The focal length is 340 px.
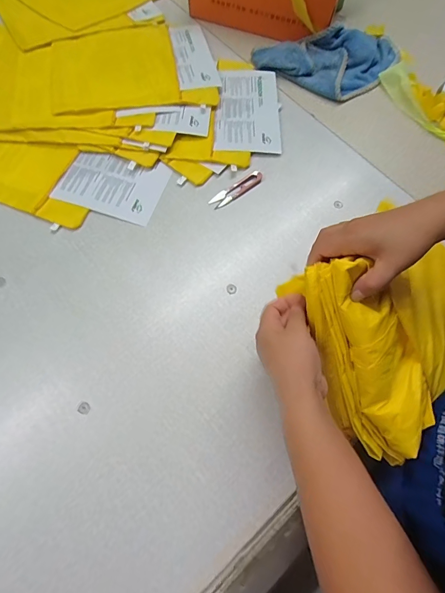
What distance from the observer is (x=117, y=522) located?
39.2 centimetres

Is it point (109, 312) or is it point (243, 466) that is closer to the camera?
point (243, 466)

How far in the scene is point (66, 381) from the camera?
445 millimetres

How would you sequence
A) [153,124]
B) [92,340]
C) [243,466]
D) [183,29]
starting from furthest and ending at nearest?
[183,29] → [153,124] → [92,340] → [243,466]

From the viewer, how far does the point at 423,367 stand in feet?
1.253

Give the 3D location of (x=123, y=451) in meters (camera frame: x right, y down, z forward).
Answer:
(-0.118, 0.185, 0.418)

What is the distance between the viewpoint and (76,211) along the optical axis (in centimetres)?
52.9

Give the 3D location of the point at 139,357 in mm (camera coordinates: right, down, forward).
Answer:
(-110, 80, 456)

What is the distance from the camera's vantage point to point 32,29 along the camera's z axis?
26.22 inches

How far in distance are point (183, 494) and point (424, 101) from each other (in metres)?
0.798

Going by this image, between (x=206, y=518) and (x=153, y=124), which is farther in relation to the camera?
(x=153, y=124)

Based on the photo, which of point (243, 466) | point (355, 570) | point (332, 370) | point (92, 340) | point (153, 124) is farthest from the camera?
point (153, 124)

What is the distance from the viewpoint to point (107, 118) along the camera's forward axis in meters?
0.579

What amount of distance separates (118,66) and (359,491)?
761 mm

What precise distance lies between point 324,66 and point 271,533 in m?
0.810

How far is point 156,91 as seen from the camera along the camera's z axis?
0.609 m

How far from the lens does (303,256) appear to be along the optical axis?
525 mm

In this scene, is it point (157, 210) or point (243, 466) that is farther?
point (157, 210)

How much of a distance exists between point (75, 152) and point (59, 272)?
22.3 cm

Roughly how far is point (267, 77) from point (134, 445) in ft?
2.255

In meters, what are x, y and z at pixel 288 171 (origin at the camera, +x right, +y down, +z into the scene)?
(0.116, -0.218, 0.581)

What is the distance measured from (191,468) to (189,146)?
1.616 feet

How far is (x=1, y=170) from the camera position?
0.555m
